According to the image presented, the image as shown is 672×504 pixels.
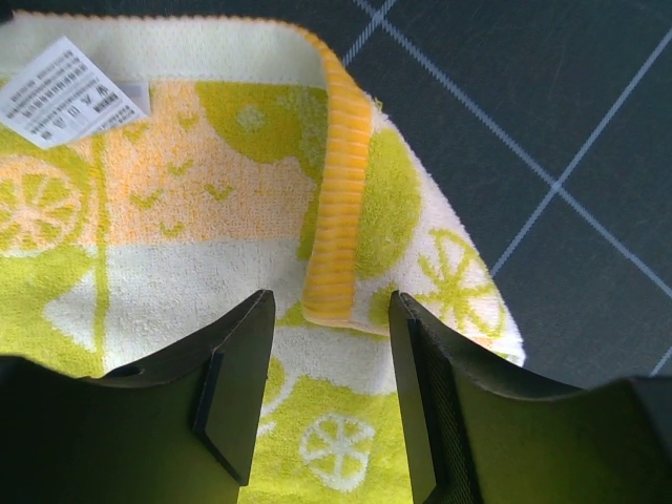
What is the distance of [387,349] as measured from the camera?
0.169 meters

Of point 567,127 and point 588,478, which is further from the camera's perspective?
point 567,127

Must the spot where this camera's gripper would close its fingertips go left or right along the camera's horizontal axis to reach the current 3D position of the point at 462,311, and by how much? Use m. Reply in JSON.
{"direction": "right", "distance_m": 0.050}

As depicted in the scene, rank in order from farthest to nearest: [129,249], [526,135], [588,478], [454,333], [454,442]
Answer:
1. [526,135]
2. [129,249]
3. [454,333]
4. [454,442]
5. [588,478]

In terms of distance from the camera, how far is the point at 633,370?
0.205m

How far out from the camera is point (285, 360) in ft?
0.541

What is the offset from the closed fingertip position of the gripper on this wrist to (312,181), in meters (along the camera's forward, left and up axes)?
(0.009, 0.007, 0.045)

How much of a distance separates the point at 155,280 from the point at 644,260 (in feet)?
0.721

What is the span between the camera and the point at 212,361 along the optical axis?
8.0 cm

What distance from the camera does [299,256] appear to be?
162 mm

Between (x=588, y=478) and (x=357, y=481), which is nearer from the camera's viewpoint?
(x=588, y=478)

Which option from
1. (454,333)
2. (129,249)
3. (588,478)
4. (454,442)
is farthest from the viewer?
(129,249)

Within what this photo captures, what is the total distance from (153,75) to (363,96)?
0.073 metres

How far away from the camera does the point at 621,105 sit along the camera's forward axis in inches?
7.11

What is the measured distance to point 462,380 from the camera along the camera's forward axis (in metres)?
0.070

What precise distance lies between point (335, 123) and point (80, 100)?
0.256ft

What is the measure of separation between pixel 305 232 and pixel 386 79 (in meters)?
0.068

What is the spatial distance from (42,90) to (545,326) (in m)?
0.212

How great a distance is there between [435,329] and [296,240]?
0.242ft

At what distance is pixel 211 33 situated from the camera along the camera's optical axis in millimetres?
140

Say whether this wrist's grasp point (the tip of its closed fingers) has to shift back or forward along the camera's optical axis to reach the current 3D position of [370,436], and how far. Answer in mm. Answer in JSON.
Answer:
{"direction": "forward", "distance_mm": 27}

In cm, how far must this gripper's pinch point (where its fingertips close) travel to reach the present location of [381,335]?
3.0

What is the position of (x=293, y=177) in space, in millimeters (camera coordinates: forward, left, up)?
(157, 17, 28)

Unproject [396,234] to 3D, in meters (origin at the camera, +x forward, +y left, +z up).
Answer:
(0.147, -0.021, 0.006)

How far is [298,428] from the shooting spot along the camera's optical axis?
0.561ft

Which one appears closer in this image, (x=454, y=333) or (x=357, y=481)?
(x=454, y=333)

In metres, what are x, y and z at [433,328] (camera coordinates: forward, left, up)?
(0.105, -0.024, -0.020)
